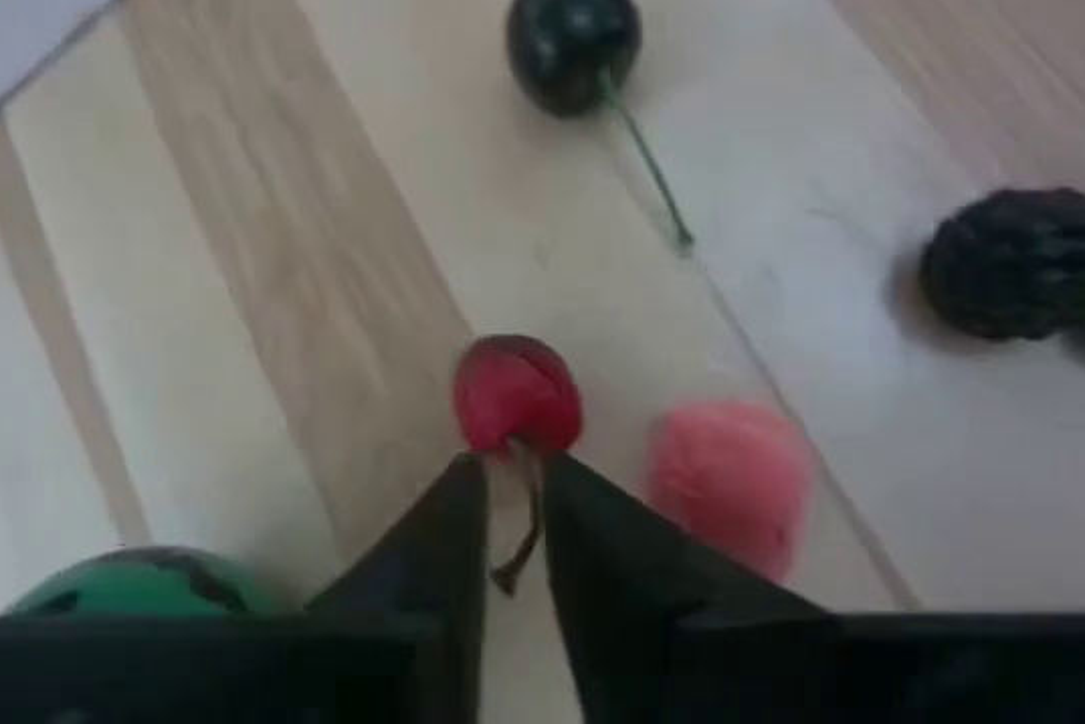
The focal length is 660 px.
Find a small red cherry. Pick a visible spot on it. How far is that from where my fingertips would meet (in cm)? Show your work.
Where the fingertips would meet: pixel (512, 475), depth ≈ 10.9 cm
Small red cherry: pixel (514, 393), depth ≈ 11.2 cm
Ahead = object depth − fingertip depth = 11.2 − 10.9 = 0.3 cm
Right of the fingertips ≈ 0.1 cm
Down from the fingertips ≈ -1.3 cm
Distance = √(ahead² + right² + down²) = √(0.3² + 0.1² + (-1.3)²) = 1.3 cm
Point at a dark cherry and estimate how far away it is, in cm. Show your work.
Location: (572, 45)
Edges: (510, 57), (635, 57)
Apparent span = 635 − 510 = 125 px
Physical span ≈ 2.2 cm
Depth = focal length × physical span ÷ apparent span = 660 × 2.2 ÷ 125 = 11.6 cm
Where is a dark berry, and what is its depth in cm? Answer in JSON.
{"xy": [1015, 259], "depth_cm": 9.2}
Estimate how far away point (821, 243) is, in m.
0.113
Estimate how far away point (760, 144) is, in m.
0.118
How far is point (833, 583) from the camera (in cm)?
10.7
